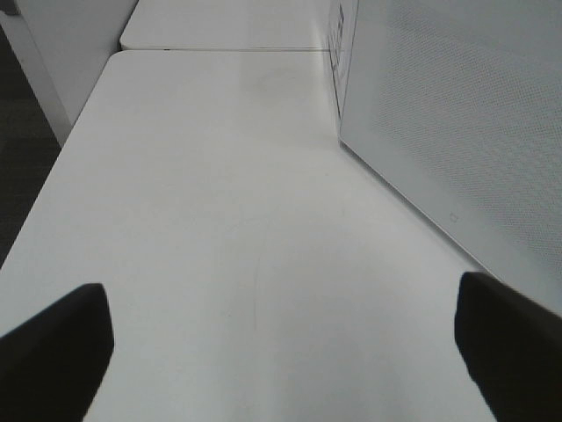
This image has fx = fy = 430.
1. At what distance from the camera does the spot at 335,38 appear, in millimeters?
about 599 millimeters
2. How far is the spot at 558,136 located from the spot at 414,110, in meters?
about 0.133 meters
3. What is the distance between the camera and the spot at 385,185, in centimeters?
about 50.3 centimeters
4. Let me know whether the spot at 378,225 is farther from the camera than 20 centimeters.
yep
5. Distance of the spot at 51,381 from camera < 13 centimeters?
yep
